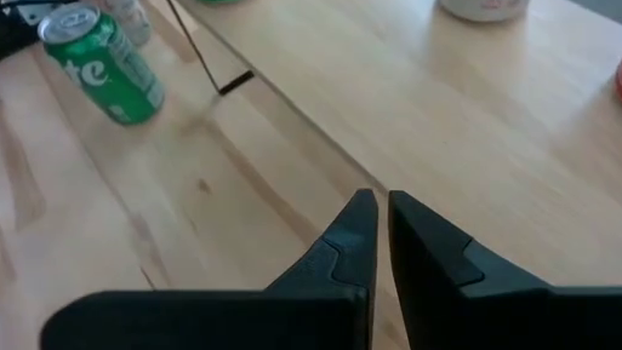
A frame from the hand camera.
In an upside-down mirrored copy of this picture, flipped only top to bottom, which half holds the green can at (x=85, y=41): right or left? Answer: left
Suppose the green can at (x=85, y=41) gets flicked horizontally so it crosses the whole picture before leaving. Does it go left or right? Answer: right
